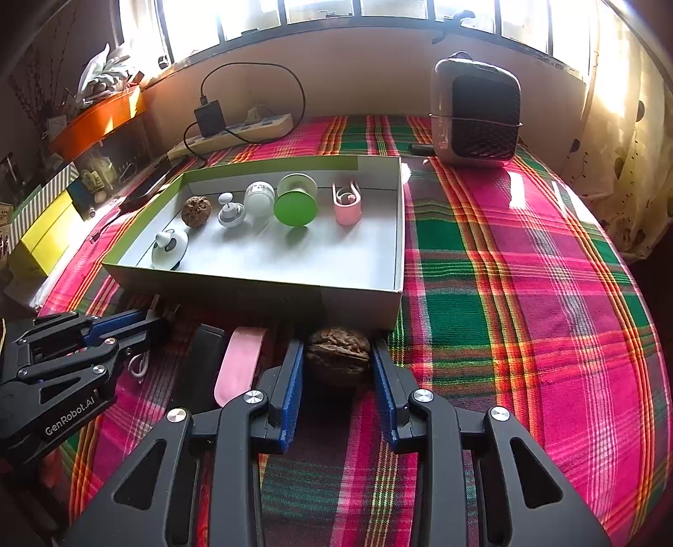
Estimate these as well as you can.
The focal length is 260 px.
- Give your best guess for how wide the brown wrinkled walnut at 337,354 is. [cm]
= 2.8
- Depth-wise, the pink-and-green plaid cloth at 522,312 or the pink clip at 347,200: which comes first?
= pink-and-green plaid cloth
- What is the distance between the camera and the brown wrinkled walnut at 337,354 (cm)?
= 10.6
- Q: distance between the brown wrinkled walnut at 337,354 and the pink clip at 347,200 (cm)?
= 13.9
